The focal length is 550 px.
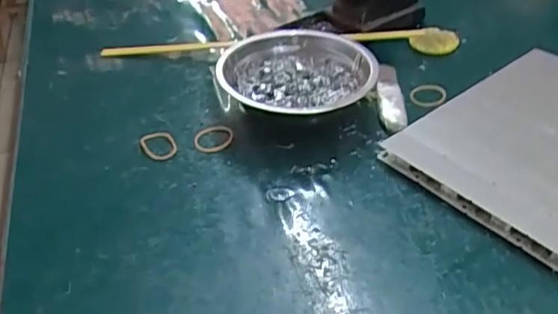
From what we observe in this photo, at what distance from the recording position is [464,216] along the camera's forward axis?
359 mm

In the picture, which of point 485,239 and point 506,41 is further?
point 506,41

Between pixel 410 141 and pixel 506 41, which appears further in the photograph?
pixel 506 41

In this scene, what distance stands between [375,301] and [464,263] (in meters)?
0.062

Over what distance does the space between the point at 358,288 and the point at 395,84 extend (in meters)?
0.211

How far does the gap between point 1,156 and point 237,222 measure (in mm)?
1458

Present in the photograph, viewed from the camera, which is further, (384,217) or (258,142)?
(258,142)

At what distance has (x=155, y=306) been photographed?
1.031ft

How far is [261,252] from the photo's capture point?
1.125ft

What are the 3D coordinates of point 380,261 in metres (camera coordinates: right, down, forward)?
(0.061, 0.063, 0.331)

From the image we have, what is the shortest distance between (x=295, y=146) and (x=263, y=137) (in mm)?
25

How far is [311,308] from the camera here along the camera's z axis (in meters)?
0.309

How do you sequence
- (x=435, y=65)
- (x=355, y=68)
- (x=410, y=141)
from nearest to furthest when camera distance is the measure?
(x=410, y=141) < (x=355, y=68) < (x=435, y=65)

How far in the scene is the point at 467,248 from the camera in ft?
1.101

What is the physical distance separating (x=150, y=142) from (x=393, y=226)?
0.201 meters

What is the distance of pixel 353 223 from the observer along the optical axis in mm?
357

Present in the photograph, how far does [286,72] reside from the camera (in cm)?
46.9

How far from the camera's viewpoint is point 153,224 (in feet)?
1.196

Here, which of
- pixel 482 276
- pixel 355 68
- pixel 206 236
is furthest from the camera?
pixel 355 68

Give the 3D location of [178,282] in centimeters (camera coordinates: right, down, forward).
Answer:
(-6.0, 7.5, 33.0)

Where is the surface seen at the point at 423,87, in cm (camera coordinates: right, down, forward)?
(12.1, -5.9, 46.1)

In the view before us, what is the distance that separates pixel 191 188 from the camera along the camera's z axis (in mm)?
390

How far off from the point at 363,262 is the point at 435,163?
9.5 cm
